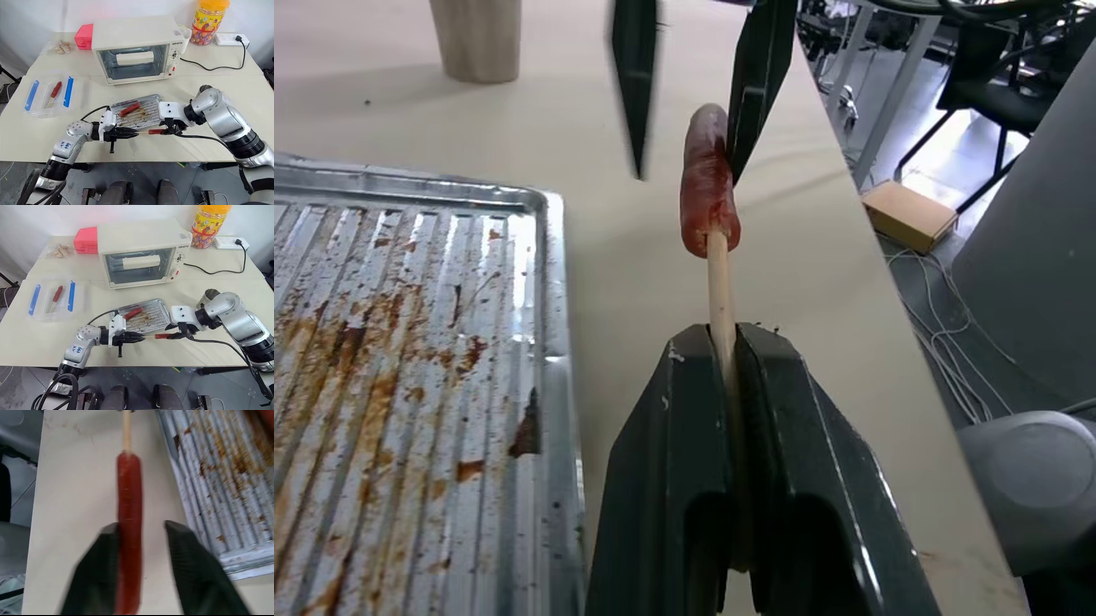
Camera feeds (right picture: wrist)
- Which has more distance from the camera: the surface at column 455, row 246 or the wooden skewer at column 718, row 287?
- the surface at column 455, row 246
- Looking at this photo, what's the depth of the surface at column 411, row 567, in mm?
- 110 millimetres
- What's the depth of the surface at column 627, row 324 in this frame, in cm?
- 17.4 centimetres
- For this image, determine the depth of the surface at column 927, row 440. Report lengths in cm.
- 16.7 centimetres
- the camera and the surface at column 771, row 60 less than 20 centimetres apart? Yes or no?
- yes
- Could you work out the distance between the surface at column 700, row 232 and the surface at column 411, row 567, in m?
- 0.100 metres
